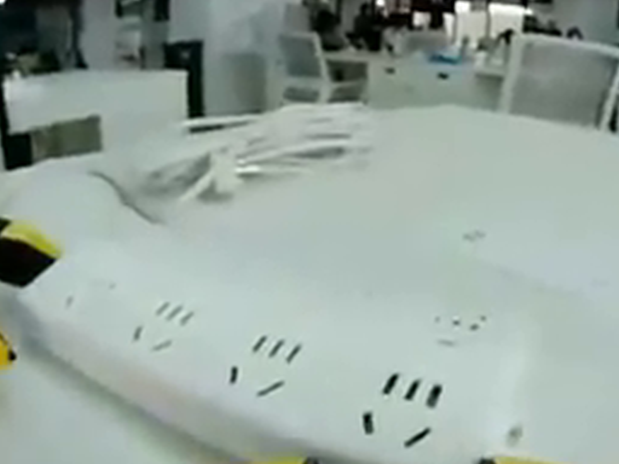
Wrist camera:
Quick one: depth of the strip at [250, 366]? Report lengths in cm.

15.2 cm

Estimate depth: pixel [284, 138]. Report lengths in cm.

44.5 cm

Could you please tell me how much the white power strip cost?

I'm sorry, but I can't tell its price from the photo.

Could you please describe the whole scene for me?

A white power strip with several sets of dark slots lies in the foreground, close to the camera, with a bundle of white cable behind it on a white surface. Parts with yellow and black colouring show at the left and bottom edges. The blurry background looks like an office, with pale chairs and desks.

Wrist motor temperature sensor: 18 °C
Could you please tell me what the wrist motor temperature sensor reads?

The wrist motor temperature sensor reads 18 °C.

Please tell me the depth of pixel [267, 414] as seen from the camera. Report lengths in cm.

13.9 cm

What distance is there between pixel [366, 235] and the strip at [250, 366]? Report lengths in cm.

17.2 cm

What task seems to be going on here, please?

The gripper seems to be reaching for or handling a white power strip on a table.

